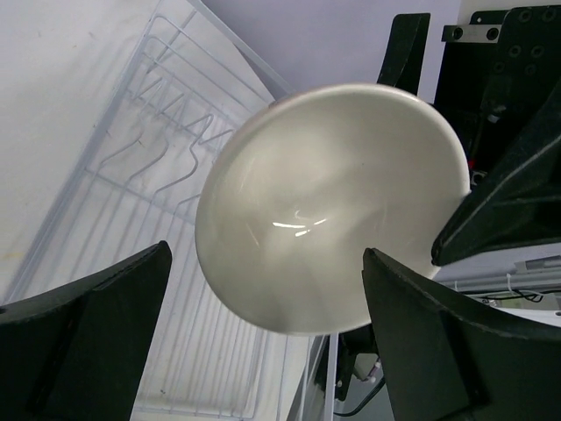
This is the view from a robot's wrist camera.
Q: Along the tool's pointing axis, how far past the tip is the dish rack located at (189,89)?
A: Roughly 34.5 centimeters.
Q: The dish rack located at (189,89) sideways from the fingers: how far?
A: 12.1 centimeters left or so.
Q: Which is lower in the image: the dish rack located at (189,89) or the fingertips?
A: The fingertips are lower in the image.
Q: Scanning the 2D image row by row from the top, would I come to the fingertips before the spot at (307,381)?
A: Yes.
